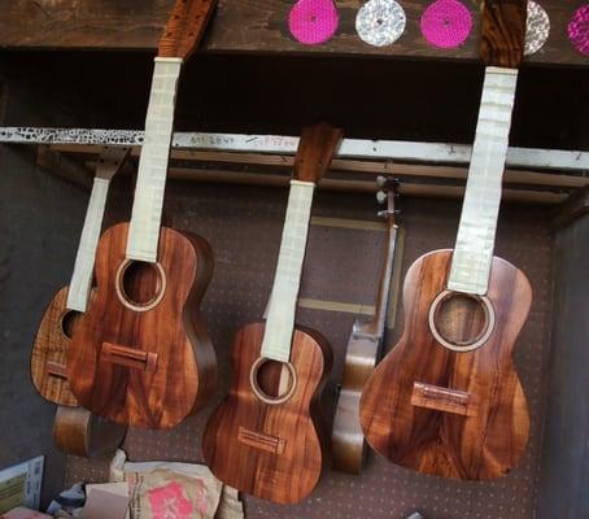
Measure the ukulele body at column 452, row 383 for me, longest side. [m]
0.296 m
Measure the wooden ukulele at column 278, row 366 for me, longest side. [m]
0.560 m
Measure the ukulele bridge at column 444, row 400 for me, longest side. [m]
0.089 m
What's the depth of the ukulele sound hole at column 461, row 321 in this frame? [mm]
1110 mm
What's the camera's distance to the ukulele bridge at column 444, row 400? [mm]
1063 mm
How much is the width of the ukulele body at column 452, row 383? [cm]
19.5 cm
